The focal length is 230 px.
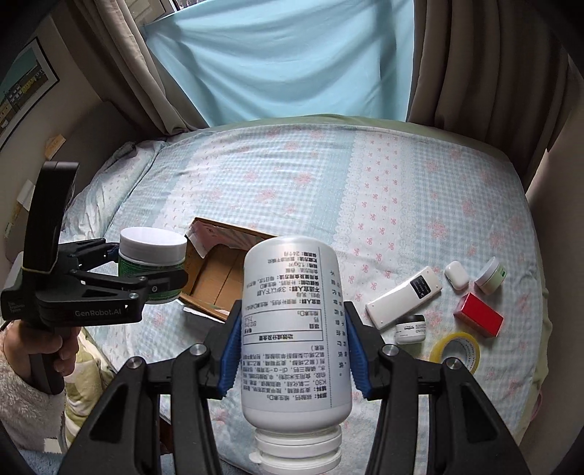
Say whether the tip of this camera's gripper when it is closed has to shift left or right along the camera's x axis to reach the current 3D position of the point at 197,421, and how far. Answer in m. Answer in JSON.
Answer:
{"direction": "left", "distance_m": 0.028}

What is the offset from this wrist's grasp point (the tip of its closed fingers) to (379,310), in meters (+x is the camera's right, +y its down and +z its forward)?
(0.155, 0.074, 0.241)

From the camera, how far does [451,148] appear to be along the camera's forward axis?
1.628ft

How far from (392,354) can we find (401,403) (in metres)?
0.024

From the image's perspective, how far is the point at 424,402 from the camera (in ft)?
0.874

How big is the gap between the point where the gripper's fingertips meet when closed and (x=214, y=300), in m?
0.358

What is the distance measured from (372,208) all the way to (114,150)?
1.311m

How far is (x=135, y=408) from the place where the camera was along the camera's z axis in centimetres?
4.2

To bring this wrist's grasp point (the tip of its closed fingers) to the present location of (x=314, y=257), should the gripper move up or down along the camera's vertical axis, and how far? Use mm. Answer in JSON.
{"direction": "up", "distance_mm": 32}

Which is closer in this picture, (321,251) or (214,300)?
(321,251)

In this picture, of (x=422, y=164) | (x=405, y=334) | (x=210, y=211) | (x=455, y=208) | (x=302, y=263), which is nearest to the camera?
(x=302, y=263)

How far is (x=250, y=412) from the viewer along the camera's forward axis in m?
0.073

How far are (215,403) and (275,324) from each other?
0.415 metres

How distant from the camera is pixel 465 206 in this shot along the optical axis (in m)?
0.411

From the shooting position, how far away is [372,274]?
412mm

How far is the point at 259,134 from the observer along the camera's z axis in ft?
2.346

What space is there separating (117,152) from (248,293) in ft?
4.261

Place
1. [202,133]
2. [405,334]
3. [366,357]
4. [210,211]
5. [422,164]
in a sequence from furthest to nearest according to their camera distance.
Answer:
1. [202,133]
2. [210,211]
3. [422,164]
4. [405,334]
5. [366,357]

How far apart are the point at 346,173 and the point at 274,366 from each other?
54.3 centimetres

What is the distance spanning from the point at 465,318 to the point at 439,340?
6.5cm

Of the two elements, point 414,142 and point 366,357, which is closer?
point 366,357

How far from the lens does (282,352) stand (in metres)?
0.078

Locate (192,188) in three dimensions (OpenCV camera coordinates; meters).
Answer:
(-0.330, -0.198, 0.667)

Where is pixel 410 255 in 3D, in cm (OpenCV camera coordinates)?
(23.5, 1.5, 40.5)

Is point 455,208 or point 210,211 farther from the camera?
point 210,211

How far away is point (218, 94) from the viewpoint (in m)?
0.845

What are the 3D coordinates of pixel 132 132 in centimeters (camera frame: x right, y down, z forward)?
(-91.2, -65.7, 89.9)
